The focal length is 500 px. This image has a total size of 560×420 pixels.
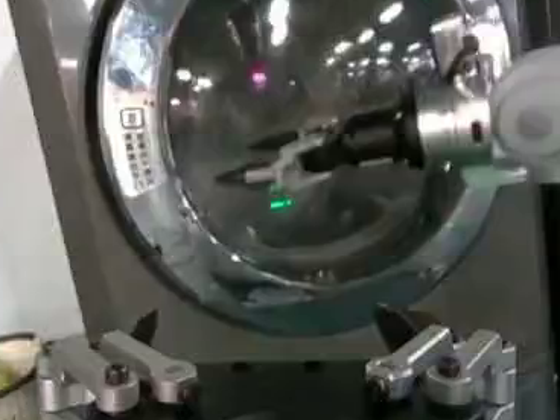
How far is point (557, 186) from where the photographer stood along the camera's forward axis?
0.788 m

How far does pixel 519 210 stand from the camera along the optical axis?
734 millimetres

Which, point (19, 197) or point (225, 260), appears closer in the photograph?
point (225, 260)

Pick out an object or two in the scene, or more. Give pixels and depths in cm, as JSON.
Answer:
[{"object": "door", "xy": [292, 69], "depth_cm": 61.0}]

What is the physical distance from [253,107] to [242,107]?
13 mm

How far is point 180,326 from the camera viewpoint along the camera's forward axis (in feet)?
2.027

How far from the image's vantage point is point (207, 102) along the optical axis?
1.949ft

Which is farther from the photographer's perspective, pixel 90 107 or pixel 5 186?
pixel 5 186

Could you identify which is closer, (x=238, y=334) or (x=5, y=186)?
(x=238, y=334)

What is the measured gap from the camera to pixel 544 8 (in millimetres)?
725

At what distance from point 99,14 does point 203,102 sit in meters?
0.148

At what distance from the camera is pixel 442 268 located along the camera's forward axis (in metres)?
0.699

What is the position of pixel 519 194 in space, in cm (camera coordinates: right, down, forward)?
(33.6, -2.3, 72.8)

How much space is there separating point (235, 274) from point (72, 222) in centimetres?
20.5

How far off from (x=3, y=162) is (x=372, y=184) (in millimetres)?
953

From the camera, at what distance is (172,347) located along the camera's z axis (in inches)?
24.16

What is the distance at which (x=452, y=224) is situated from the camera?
27.10 inches

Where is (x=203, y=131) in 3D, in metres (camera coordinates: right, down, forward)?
(-0.093, -0.094, 0.599)
